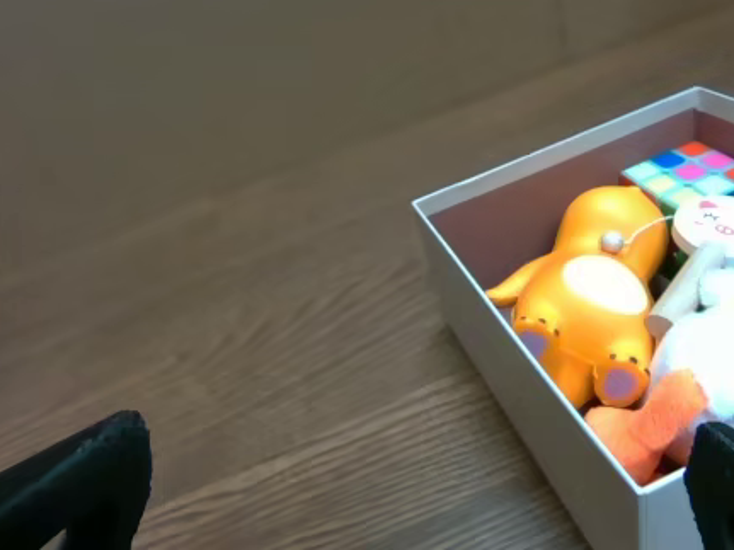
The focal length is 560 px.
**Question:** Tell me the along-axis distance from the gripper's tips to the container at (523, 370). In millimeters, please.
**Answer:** Roughly 99 mm ahead of the tips.

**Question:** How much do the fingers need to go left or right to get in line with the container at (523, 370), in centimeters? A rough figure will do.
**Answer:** 4 cm to the right, approximately.

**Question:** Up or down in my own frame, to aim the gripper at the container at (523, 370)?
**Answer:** Move the gripper down.

